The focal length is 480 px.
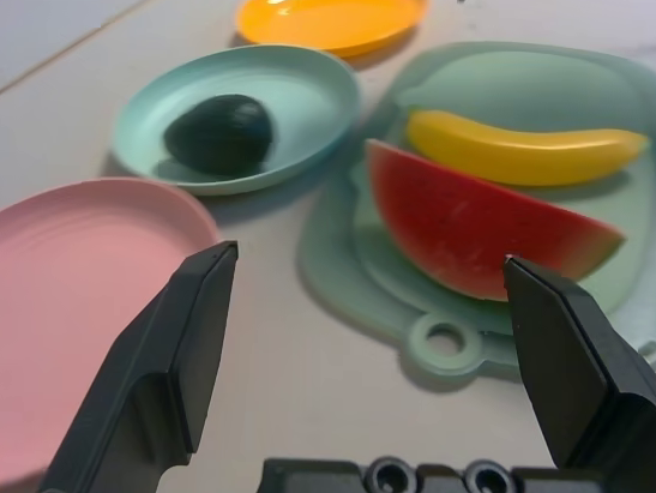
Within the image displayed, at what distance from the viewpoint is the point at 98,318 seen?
0.26 metres

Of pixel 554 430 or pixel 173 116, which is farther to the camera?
pixel 173 116

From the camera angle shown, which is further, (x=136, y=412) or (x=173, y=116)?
(x=173, y=116)

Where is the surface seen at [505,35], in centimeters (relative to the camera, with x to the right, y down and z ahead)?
(16.6, -19.7, 43.6)

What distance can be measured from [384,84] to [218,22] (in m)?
0.24

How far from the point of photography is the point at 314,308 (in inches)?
10.06

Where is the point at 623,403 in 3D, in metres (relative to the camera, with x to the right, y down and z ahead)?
(0.048, 0.026, 0.076)

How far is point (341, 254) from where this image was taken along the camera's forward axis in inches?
10.88

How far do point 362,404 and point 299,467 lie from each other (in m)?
0.16

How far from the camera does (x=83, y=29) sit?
0.57 metres

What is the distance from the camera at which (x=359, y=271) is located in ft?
0.87

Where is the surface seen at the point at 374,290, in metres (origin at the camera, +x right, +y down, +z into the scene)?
(0.025, 0.024, 0.255)

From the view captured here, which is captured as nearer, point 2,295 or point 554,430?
point 554,430

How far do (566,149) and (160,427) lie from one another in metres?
0.28

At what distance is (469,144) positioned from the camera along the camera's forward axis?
299 millimetres

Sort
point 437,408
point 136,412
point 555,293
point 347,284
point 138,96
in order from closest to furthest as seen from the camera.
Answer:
point 136,412, point 555,293, point 437,408, point 347,284, point 138,96

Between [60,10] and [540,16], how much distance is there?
23.95 inches

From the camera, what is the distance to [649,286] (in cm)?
23.3

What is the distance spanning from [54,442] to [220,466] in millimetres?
79

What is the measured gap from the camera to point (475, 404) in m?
0.21

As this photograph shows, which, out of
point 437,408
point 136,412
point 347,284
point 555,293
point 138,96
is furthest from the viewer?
point 138,96

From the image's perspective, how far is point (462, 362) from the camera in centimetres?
21.7

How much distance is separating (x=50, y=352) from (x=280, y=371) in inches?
4.94
